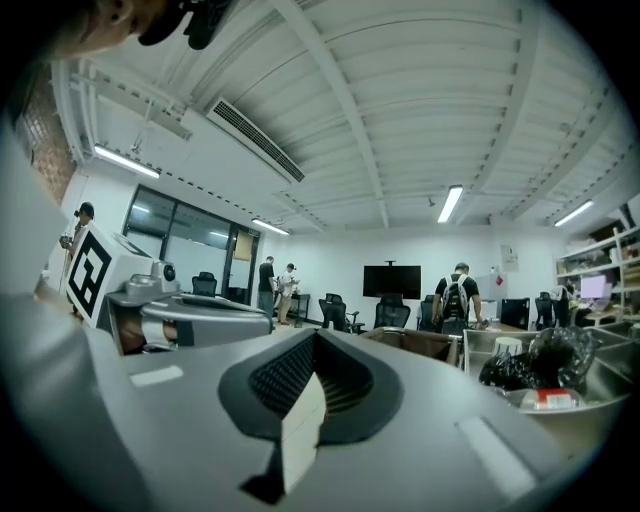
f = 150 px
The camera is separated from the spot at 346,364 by 72 mm.
